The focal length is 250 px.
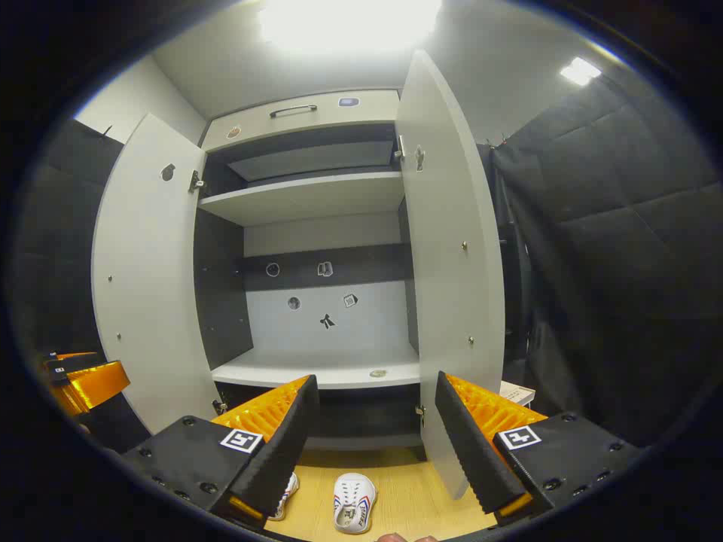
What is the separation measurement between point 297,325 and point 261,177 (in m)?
0.537

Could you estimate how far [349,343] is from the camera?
69.1 cm

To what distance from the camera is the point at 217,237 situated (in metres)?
0.539

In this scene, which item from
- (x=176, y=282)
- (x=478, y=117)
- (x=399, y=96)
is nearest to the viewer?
(x=176, y=282)

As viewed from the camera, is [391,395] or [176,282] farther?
[391,395]

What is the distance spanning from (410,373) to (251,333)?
0.522 metres

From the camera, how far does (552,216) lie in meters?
0.686

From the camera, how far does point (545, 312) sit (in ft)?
2.589

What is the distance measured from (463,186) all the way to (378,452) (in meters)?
0.695

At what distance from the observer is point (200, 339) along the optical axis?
0.420 m

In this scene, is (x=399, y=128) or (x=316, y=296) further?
(x=316, y=296)

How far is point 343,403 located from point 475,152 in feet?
2.351

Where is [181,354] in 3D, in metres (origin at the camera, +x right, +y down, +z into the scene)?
(-0.353, 0.178, 0.343)

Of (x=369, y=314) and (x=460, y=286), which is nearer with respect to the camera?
(x=460, y=286)

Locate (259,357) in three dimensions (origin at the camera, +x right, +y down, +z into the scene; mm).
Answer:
(-280, 261, 571)

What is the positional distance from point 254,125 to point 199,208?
0.868ft

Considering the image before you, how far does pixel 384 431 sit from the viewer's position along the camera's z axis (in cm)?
44.1

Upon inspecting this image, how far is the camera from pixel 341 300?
27.55 inches

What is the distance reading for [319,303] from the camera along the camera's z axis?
69.9cm

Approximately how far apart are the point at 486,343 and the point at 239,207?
58.7 centimetres

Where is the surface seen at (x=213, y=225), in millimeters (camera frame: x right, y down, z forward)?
(-378, -133, 519)

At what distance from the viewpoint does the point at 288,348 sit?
687 millimetres

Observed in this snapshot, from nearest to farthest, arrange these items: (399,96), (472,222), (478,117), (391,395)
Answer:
(472,222), (399,96), (391,395), (478,117)
